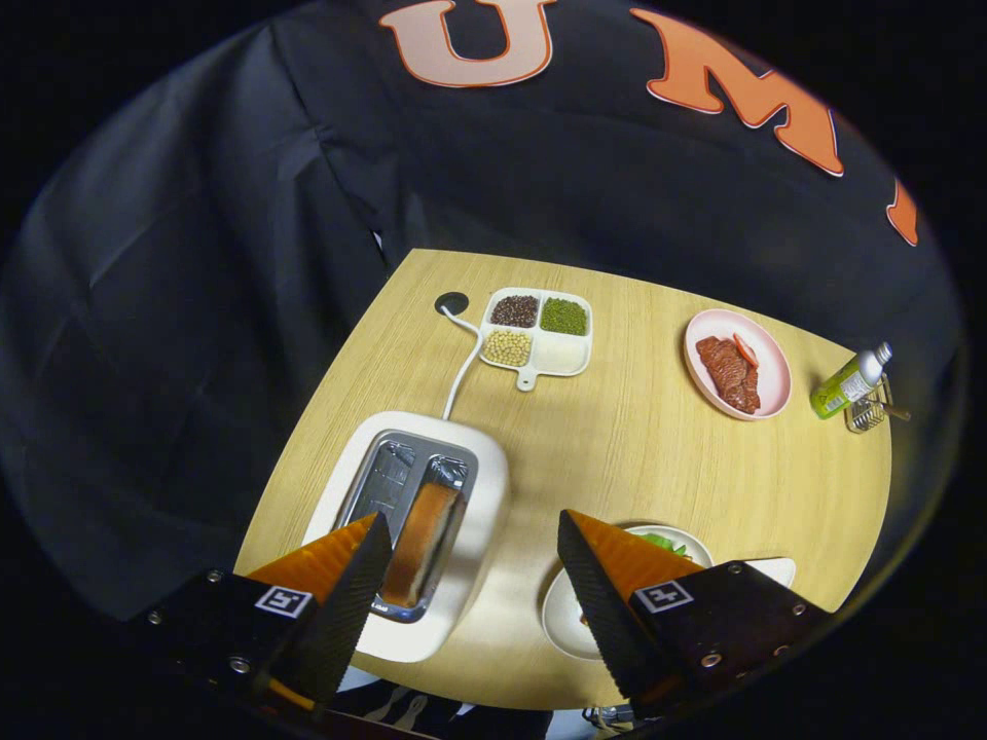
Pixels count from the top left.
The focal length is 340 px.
Looking at the light wooden table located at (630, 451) and the white toaster, what sits nearer the lens is the white toaster.
Measured across, the white divided tray comes to 6.4 inches.
Measured point to point, the pale plate located at (562, 617) and the white toaster located at (480, 513) are 8.3 inches apart.
Going straight from the light wooden table to the white divided tray located at (538, 333) covers 8.9 inches.
